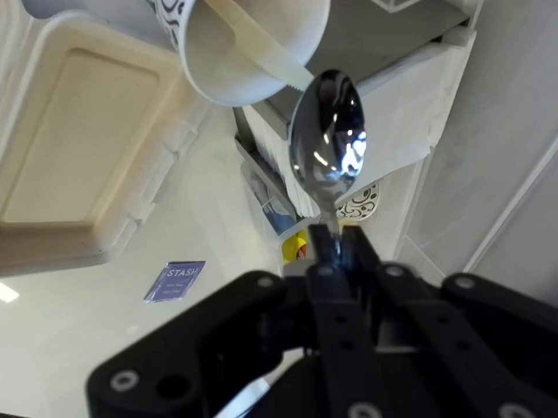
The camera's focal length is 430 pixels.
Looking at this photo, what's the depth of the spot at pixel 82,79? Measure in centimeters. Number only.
29.4
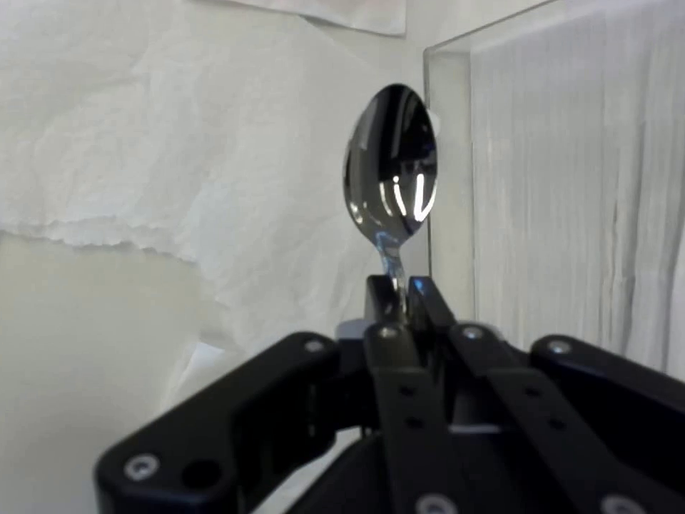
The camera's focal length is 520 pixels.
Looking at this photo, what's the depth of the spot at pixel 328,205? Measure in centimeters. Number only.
28.2
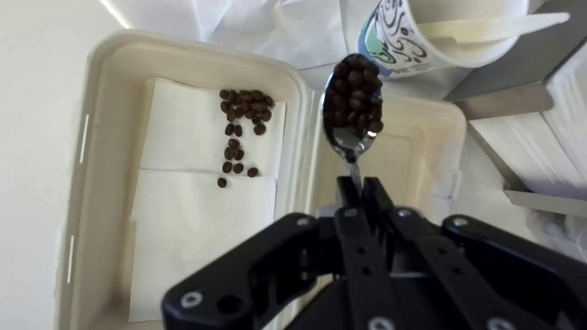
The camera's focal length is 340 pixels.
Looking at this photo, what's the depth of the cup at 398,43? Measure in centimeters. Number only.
23.2
